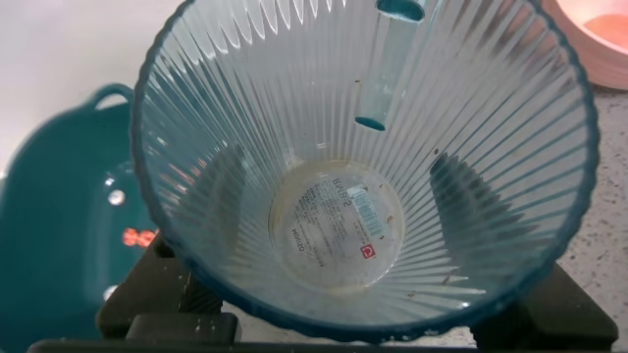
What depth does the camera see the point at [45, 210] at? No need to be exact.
30 centimeters
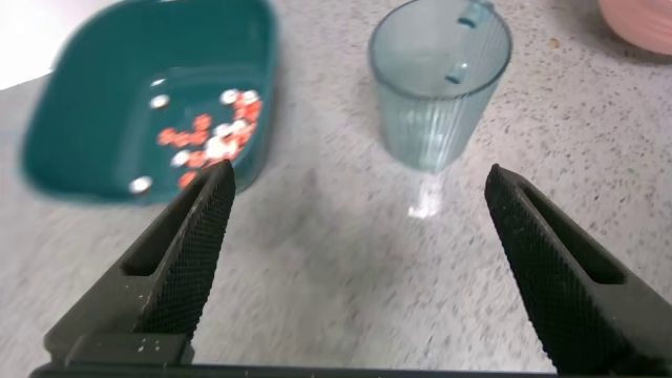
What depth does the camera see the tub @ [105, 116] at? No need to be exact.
34 centimeters
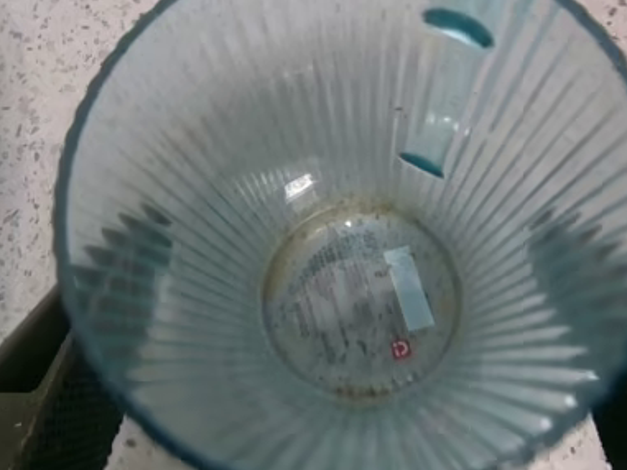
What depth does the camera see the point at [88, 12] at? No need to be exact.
22 centimeters
